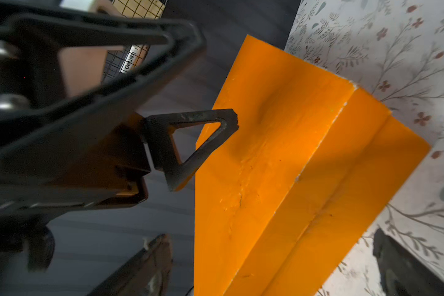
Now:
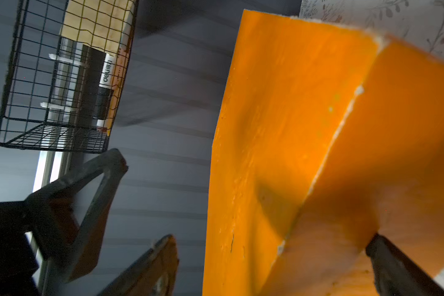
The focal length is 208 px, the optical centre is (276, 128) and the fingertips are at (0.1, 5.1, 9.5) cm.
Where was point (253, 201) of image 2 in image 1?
[265, 168]
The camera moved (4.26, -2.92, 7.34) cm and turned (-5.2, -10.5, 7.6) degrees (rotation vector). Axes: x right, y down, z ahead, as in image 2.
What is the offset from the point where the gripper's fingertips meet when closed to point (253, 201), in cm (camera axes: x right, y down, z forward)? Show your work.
Same point in image 1: (265, 168)
Lens distortion: small
Corrected for the turn = (265, 168) rotated by (5.2, 10.5, -7.6) degrees = (307, 148)
Parallax in x = 307 - 253 = 54 px
Pixels from centre = 307 - 276 = 31 px
Depth = (focal length · move right - pixels from centre · move ahead) / parallax = (208 · 4.26 - 31 · 7.34) / 54 = (886.08 - 227.54) / 54 = 658.54 / 54 = 12.2 cm
Right of the camera ≈ -1.4 cm
Down from the camera ≈ 4.0 cm
Offset = (right, down, depth) - fingertips = (-1.4, 4.0, 12.2) - (0.1, 5.1, 9.5) = (-1.5, -1.1, 2.7) cm
Would closing now pinch that exact spot? no
